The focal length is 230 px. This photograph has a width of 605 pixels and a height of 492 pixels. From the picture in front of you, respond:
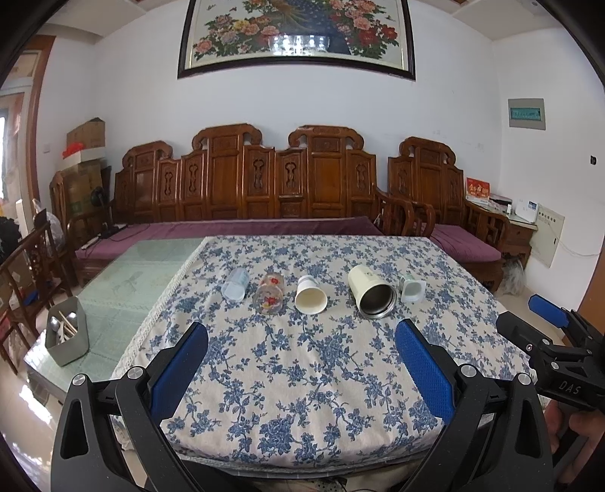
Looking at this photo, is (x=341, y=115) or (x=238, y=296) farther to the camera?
(x=341, y=115)

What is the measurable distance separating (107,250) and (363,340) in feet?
4.721

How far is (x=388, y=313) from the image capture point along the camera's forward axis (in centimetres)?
49.3

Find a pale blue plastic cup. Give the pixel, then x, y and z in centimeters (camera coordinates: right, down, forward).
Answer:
(235, 284), at (-15.7, 6.4, 53.3)

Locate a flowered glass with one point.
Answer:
(269,293)

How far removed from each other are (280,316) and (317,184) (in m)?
1.197

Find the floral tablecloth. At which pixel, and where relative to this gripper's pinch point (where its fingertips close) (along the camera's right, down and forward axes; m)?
(303, 371), offset (0.002, 0.164, 0.241)

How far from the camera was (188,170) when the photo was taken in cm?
146.5

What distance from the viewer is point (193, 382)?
0.328 meters

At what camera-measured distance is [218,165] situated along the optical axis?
146.5 cm

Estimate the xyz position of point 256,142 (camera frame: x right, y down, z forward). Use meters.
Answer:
(-0.315, -0.785, 1.440)

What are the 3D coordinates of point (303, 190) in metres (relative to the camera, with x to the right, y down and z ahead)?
(0.009, -0.448, 1.522)

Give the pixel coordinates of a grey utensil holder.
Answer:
(67, 337)

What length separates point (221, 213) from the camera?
1.529 m

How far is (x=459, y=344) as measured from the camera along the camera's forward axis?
397 millimetres

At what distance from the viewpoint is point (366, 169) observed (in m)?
1.495

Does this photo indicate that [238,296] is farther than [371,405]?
Yes

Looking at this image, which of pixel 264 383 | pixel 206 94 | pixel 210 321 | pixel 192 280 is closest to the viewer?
pixel 264 383

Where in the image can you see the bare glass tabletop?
[125,280]

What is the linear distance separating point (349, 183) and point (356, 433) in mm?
1486

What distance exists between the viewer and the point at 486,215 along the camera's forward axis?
124.8 centimetres

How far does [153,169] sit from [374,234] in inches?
65.72

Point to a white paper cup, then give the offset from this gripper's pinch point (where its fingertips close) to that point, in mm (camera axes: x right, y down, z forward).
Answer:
[310, 295], offset (19, 49, 373)
